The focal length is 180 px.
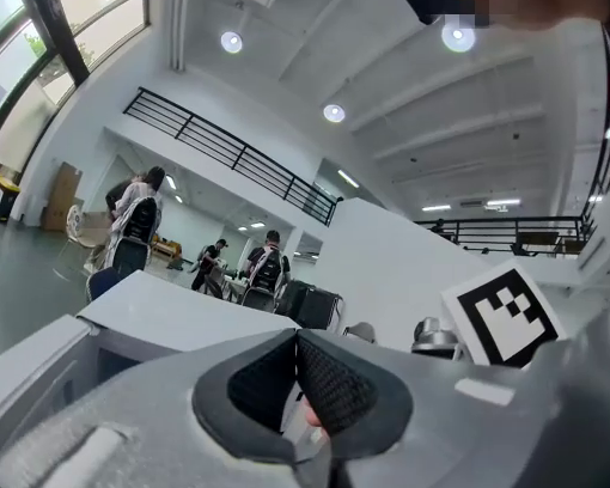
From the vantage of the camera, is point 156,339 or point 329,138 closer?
point 156,339

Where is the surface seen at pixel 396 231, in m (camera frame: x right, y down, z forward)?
(1.712, -0.235, 3.191)

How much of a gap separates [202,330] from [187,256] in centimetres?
597.6

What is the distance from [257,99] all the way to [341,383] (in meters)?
5.50

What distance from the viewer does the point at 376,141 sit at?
4997 mm

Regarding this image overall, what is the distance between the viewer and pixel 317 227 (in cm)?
493.1

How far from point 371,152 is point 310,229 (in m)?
3.42

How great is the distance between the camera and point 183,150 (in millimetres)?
3182

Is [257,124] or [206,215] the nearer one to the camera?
[257,124]

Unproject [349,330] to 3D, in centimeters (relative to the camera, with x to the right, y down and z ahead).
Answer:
(78.0, 150.0, 291.6)

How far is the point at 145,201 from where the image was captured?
1.29 meters

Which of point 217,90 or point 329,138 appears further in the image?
point 329,138

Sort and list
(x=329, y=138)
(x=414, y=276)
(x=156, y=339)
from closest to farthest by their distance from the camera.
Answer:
(x=156, y=339) < (x=414, y=276) < (x=329, y=138)

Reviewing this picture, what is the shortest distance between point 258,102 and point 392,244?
468.7 cm

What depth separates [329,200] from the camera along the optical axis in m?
5.06

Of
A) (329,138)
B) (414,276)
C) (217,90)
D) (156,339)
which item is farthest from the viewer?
(329,138)

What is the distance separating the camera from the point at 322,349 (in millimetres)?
81

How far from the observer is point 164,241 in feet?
15.28

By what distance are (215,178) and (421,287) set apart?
4.42 m

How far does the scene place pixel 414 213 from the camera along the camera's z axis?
7.04 meters

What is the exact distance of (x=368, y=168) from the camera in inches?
222.37

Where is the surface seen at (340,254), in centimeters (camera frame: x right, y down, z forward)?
(80.7, 23.3, 409.6)

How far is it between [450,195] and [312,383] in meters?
7.76
